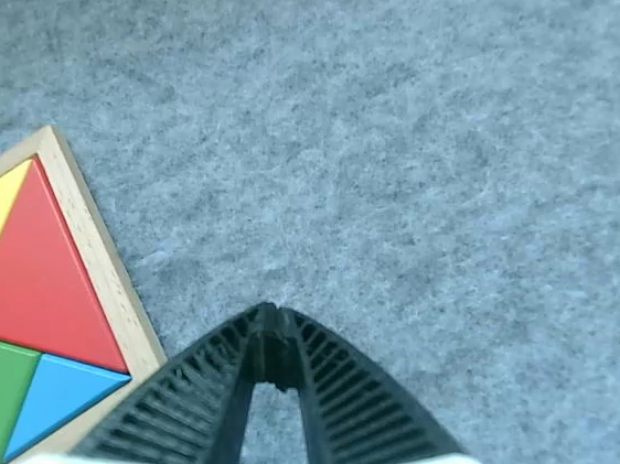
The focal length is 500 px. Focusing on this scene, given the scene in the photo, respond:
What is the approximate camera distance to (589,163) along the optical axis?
0.156m

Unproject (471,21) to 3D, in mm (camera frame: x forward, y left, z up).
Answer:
(183, -59, 78)

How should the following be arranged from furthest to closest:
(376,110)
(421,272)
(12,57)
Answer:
1. (12,57)
2. (376,110)
3. (421,272)

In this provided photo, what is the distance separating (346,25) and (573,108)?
88 millimetres

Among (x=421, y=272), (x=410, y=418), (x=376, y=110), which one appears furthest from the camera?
(x=376, y=110)

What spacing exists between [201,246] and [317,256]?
4.2cm

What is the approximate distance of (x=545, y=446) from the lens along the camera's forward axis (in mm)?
134

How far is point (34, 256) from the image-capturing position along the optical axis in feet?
0.589

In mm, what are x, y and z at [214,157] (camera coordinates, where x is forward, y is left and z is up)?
(188, 36, 28)

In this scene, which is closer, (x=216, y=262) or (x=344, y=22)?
(x=216, y=262)

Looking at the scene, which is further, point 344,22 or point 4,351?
point 344,22

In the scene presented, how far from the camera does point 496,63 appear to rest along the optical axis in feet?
0.573

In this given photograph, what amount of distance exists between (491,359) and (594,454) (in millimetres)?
33

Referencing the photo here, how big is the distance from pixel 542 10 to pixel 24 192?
20.3 centimetres

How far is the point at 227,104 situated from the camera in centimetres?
19.5

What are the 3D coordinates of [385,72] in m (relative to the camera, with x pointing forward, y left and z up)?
(0.184, -0.028, 0.059)

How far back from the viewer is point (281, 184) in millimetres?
178

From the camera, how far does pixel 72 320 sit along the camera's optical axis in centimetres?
16.7

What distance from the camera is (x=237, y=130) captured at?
190 millimetres

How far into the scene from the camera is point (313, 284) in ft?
0.535

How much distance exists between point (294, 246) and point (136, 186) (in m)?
0.069

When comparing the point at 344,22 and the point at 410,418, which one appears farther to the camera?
the point at 344,22

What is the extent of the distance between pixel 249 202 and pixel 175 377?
0.290ft
